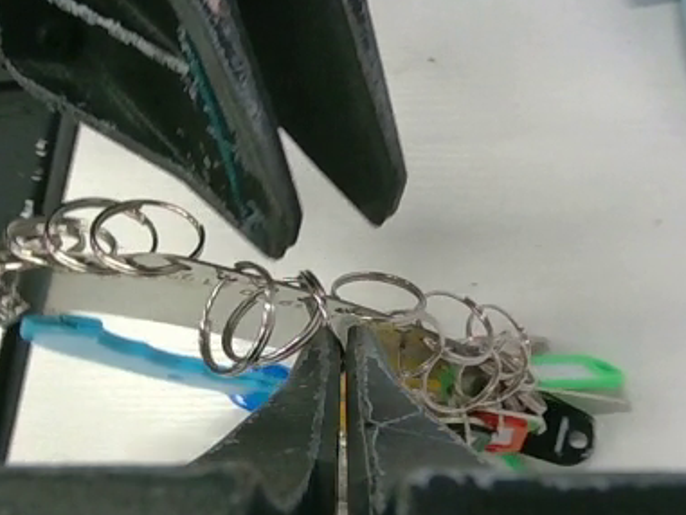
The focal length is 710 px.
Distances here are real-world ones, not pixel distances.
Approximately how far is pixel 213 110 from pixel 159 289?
2.61 inches

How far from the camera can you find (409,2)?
13.79 inches

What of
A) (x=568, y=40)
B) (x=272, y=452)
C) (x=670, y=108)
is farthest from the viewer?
(x=568, y=40)

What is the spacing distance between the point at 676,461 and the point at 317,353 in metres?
0.187

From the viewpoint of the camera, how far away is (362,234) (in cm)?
30.4

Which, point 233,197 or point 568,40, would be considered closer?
point 233,197

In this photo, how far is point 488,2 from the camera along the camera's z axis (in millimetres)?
343

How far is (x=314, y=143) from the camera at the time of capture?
15.0 cm

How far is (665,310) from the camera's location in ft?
0.892

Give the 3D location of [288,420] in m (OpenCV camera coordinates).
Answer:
(-0.007, 0.022, 0.093)

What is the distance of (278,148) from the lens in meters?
0.124

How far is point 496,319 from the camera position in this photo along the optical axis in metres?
0.281

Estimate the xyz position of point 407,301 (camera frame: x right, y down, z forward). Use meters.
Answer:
(0.027, 0.018, 0.289)

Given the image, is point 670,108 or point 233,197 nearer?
point 233,197

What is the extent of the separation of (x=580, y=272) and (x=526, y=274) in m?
0.022

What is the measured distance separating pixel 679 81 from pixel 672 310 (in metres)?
0.108

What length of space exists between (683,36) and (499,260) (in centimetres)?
14.0

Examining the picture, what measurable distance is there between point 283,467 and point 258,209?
0.192 feet

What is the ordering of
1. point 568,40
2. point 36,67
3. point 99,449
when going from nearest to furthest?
point 36,67
point 99,449
point 568,40

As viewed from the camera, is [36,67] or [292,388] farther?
[36,67]

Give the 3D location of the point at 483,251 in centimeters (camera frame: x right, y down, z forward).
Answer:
(5.9, -0.3, 29.3)

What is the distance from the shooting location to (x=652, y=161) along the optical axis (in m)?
0.297

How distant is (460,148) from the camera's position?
0.313m
